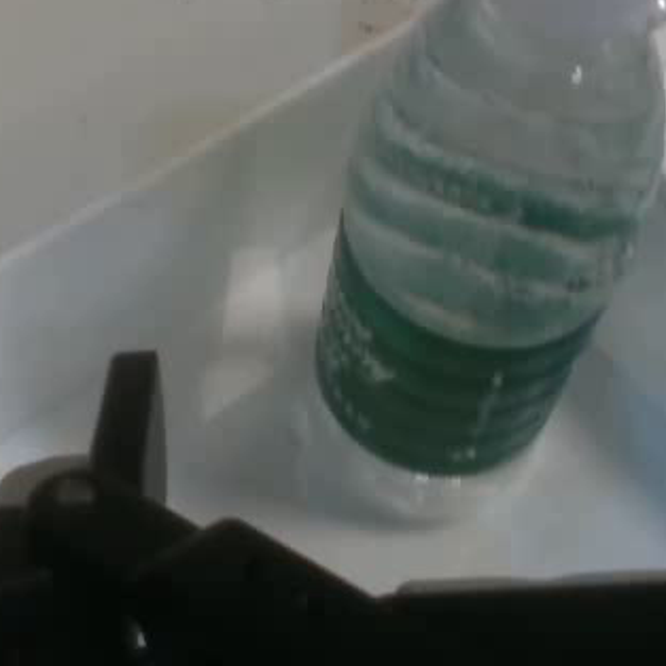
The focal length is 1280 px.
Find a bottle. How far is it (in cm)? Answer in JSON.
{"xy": [510, 145], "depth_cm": 23.1}
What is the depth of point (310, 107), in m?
0.328
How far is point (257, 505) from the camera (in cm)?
33.1
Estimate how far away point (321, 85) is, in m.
0.325
